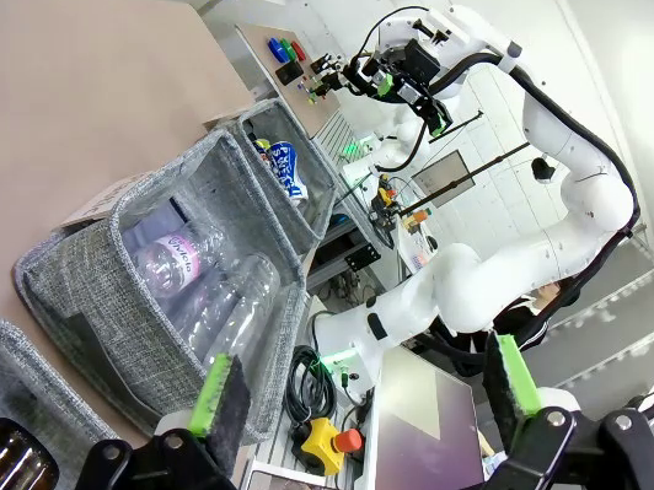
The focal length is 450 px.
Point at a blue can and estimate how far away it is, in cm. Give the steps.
Location: (283, 150)
Opposite edges: (279, 141), (299, 202)
Size in pixels = sqrt((299 - 279)^2 + (202 - 141)^2) = 64 px
Real size ≈ 11.8 cm
Depth = focal length * real size / size in pixels = 450 * 11.8 / 64 = 83.0 cm
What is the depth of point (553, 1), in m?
2.741
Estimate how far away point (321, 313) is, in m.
1.033
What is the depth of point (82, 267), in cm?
26.3
